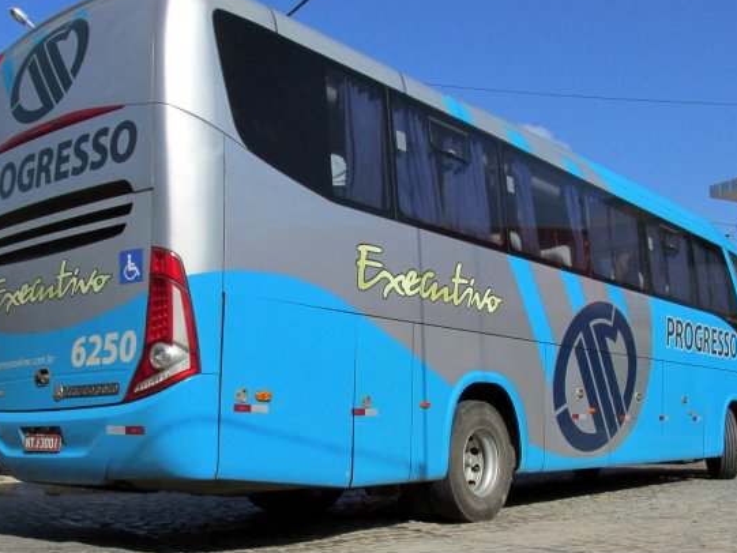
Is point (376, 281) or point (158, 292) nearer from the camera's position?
point (158, 292)

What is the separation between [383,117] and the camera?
7.59 meters

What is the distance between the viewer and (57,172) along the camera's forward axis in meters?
6.51

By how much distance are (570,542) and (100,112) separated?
4.83 m

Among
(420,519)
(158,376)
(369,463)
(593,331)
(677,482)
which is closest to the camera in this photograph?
(158,376)

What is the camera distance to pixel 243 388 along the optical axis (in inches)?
234

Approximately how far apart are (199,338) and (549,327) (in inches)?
184

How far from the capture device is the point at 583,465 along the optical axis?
9.80 metres

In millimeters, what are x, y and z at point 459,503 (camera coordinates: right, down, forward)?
(792, 1966, 7906)

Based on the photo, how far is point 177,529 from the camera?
812cm

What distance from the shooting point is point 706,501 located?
10387mm

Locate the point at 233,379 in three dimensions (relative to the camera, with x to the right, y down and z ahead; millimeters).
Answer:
(-871, 664, 5890)

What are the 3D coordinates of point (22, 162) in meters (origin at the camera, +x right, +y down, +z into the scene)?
(-2.60, -0.86, 6.84)

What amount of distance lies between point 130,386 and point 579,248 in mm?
5888

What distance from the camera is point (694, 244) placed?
1315cm

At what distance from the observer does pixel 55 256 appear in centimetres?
647

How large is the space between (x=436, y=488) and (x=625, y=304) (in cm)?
425

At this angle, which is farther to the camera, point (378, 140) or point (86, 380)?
point (378, 140)

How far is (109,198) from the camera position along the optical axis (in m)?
6.16

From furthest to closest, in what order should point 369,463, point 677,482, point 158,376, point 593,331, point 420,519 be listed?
point 677,482, point 593,331, point 420,519, point 369,463, point 158,376

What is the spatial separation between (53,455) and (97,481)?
1.41 feet

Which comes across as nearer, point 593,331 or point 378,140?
point 378,140

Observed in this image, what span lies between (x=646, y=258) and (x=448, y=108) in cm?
449
